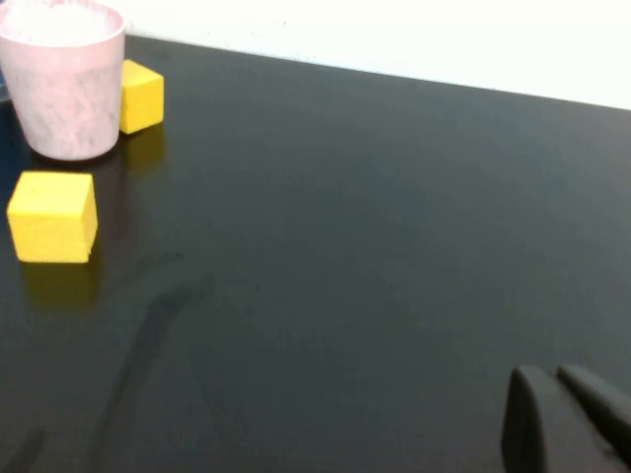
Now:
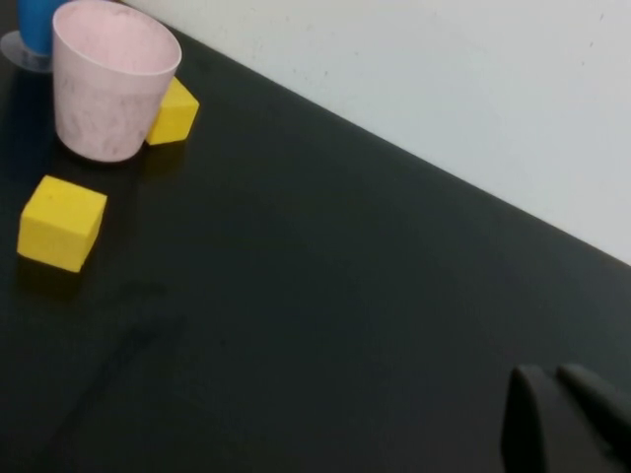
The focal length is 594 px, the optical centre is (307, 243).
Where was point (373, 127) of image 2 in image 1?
[349, 64]
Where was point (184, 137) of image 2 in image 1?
[160, 119]
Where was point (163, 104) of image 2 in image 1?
[125, 84]
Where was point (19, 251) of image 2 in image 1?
[20, 257]
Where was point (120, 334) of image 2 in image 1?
[151, 309]
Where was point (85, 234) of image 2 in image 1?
[78, 213]
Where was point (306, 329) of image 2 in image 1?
[346, 257]
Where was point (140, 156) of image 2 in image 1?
[120, 145]
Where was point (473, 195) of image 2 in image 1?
[474, 98]
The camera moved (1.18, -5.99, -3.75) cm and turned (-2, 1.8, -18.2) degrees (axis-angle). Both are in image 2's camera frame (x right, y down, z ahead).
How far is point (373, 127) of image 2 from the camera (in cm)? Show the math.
Match in image 1: (349, 64)
Lens distortion: small
With the camera's turn undone = (349, 64) rotated by (2, -1.8, 18.2) degrees = (388, 61)
Shift in y = 61 - 127 = -66 px
Pixels from centre = 61 - 243 = -182 px
Depth = (focal length · move down - pixels from centre · move ahead) / shift = (594 · (-5.99) - (-182) · (-3.75)) / (-66) = (-3558.06 - 682.5) / (-66) = -4240.56 / (-66) = 64.3 cm
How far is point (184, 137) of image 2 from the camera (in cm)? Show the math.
Match in image 1: (160, 119)
Lens distortion: small
With the camera's turn undone = (160, 119) rotated by (2, -1.8, 18.2) degrees = (189, 53)
Shift in y = 53 - 137 = -84 px
Pixels from centre = 53 - 243 = -190 px
Depth = (focal length · move down - pixels from centre · move ahead) / shift = (594 · (-5.99) - (-190) · (-3.75)) / (-84) = (-3558.06 - 712.5) / (-84) = -4270.56 / (-84) = 50.8 cm
